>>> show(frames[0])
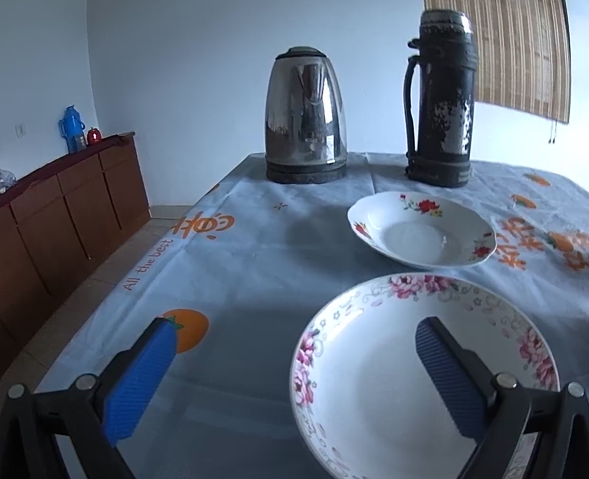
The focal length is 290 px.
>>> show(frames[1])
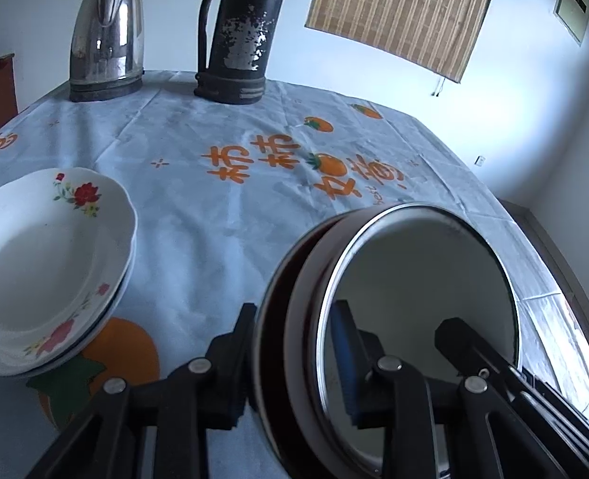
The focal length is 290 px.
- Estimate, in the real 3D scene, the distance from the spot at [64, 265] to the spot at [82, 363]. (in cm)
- 7.0 centimeters
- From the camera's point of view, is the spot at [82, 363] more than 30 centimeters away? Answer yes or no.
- no
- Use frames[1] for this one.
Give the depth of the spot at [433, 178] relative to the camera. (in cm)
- 44.8 centimeters
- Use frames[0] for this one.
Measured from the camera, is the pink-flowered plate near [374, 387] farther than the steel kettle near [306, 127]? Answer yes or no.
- no
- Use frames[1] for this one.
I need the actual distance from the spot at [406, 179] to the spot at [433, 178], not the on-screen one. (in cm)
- 7.7 centimeters
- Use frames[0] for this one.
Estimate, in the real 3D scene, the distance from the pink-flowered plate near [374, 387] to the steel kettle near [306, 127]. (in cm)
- 42.9 centimeters
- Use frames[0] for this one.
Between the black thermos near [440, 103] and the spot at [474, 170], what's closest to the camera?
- the black thermos near [440, 103]
